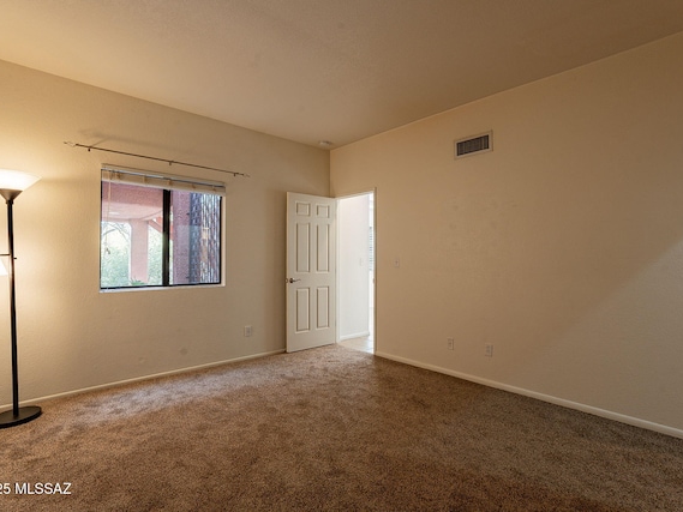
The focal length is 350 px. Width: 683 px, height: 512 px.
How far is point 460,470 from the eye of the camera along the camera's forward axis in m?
1.98

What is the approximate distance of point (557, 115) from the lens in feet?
9.56

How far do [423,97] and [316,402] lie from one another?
3019 mm

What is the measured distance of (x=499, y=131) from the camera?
3.28 m

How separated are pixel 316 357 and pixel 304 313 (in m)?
0.64

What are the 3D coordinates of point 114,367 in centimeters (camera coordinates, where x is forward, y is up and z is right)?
(336, -107, -216)

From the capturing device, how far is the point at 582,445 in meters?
2.25

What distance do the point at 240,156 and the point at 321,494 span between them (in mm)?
3612

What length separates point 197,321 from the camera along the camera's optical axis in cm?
387

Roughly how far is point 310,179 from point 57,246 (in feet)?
9.53

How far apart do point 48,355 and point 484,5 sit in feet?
14.1

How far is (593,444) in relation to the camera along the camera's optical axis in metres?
2.26

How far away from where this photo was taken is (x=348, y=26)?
2.38 m

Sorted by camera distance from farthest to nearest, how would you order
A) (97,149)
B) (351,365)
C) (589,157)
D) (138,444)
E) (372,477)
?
(351,365) → (97,149) → (589,157) → (138,444) → (372,477)

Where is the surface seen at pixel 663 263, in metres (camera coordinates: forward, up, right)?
(2.41, -0.05, 2.30)

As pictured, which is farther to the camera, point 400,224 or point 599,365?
point 400,224

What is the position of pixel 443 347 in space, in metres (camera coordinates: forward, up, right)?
(3.71, -0.99, 1.11)

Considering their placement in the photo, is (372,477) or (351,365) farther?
(351,365)

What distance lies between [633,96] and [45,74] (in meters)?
4.80

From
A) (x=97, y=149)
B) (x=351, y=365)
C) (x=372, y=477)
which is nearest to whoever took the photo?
(x=372, y=477)

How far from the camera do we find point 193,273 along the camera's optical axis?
13.2 feet

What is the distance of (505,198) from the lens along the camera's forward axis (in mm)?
3246

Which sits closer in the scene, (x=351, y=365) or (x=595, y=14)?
(x=595, y=14)
